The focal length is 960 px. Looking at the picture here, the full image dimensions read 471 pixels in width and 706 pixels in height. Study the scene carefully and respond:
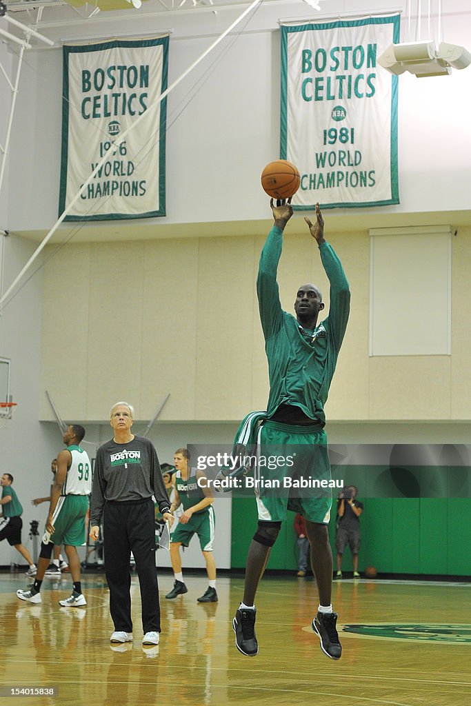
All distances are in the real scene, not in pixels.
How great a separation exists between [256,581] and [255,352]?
15900 millimetres

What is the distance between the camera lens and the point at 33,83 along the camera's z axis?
74.3 ft

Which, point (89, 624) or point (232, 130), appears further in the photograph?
point (232, 130)

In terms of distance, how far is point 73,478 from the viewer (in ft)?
41.0

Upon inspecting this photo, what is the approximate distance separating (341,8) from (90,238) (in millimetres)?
7857

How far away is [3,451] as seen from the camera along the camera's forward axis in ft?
73.0

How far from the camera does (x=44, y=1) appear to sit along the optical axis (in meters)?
19.9

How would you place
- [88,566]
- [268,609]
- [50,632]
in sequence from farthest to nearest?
[88,566] > [268,609] > [50,632]

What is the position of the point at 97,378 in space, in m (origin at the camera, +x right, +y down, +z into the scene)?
(-3.32, 0.61, 23.08)

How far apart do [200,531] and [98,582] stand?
5044 mm

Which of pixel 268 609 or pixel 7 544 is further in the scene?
pixel 7 544

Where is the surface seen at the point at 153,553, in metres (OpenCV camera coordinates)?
(-0.74, 1.81, 8.66)

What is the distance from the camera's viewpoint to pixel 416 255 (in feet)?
68.6

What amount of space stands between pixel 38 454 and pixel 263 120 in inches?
379

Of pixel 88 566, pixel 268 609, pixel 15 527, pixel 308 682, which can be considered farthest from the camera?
pixel 88 566

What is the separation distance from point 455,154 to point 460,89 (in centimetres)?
136

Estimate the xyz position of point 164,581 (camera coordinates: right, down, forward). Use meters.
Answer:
(-1.44, 4.62, 19.39)

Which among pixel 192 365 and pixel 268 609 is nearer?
pixel 268 609

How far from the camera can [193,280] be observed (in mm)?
22656

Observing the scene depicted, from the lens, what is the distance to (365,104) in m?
20.0

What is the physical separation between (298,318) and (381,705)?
2.51m

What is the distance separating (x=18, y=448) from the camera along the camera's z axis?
22750 millimetres

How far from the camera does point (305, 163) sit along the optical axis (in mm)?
20406
